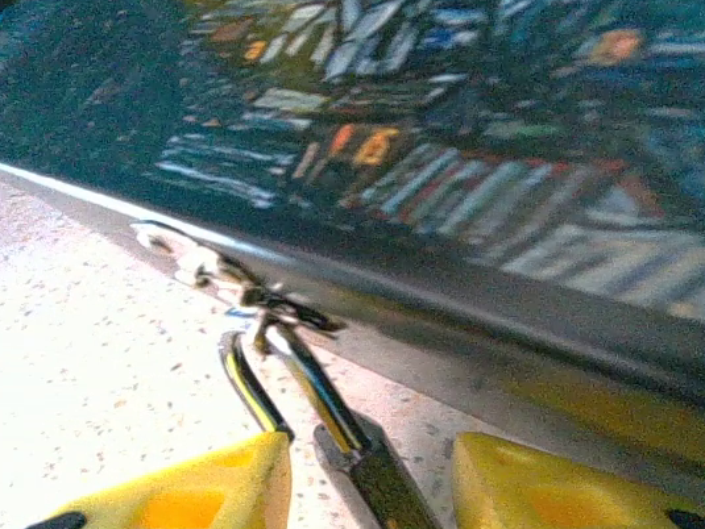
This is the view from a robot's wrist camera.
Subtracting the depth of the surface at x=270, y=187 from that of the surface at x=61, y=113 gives 3.5 cm.
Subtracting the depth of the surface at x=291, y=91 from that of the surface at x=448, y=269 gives -2.2 cm.
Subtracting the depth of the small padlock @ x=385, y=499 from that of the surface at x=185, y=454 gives 6.7 cm.
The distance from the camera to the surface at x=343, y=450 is 8.6 cm.
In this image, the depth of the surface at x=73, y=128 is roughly 8.6 cm.
